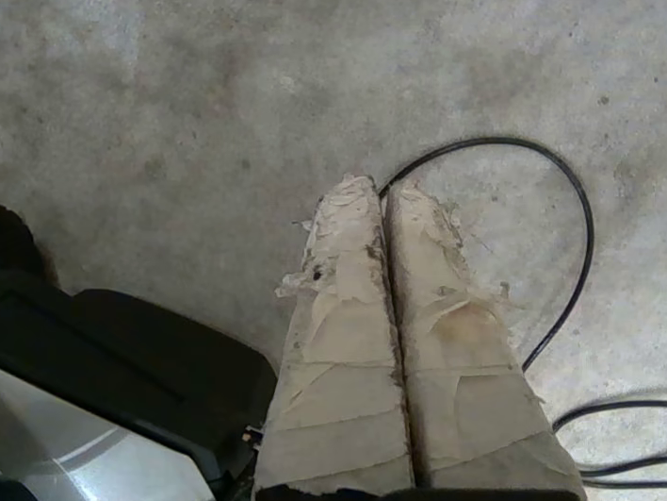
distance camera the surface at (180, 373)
Around 39.8cm
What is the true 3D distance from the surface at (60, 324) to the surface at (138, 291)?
Around 20.9cm
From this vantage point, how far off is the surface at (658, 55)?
Around 47.1cm
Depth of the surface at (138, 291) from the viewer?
Around 56.8cm
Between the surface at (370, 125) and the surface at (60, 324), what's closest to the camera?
The surface at (60, 324)
